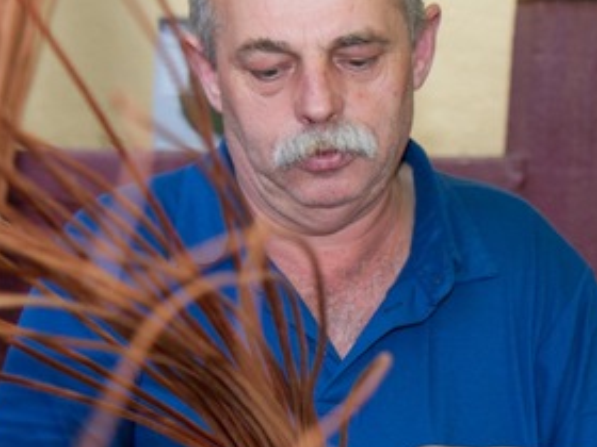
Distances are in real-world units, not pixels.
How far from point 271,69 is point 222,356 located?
47 cm

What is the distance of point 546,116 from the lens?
8.13 ft

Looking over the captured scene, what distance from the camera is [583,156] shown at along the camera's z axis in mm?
2466

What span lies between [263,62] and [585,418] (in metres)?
0.42

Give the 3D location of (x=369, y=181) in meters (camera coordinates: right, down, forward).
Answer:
(0.06, -0.03, 1.52)

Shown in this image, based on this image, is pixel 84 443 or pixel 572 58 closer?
pixel 84 443

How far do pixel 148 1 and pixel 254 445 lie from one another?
6.96 ft

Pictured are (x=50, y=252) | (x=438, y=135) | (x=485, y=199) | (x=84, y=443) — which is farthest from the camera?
(x=438, y=135)

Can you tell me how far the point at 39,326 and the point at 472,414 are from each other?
0.37 metres

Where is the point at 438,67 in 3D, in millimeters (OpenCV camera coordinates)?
(223, -250, 2970)

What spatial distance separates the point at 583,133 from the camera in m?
2.47

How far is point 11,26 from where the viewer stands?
2534 mm

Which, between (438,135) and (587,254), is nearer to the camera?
(587,254)

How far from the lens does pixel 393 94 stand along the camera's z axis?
1513mm

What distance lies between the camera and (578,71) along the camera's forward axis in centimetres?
246

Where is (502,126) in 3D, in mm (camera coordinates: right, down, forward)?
(326, -155, 2977)

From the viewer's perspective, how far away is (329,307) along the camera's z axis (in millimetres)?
1580

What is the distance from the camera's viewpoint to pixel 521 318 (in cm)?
162

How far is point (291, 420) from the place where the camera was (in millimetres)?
1140

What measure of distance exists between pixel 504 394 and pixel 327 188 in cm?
24

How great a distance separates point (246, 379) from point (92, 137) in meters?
2.22

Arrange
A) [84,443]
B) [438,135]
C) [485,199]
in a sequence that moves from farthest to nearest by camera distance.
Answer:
[438,135]
[485,199]
[84,443]

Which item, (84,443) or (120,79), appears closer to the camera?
(84,443)
